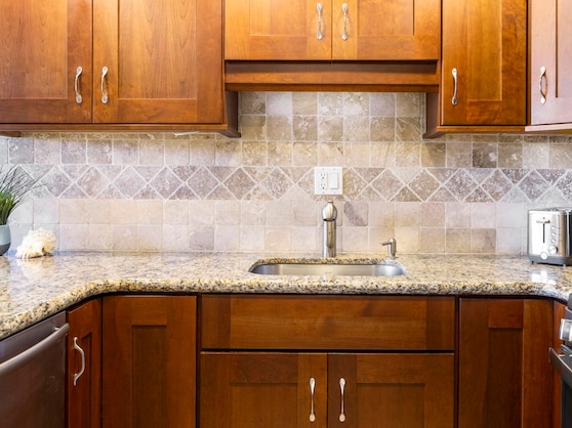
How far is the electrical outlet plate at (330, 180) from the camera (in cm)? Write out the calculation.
Endpoints: (313, 180), (342, 180)
Physical size ≈ 12.7 cm
Size in pixels = 342 − 313 = 29 px
Focal length ≈ 480 px
Depth = focal length × physical size ÷ size in pixels = 480 × 12.7 ÷ 29 = 210.2 cm
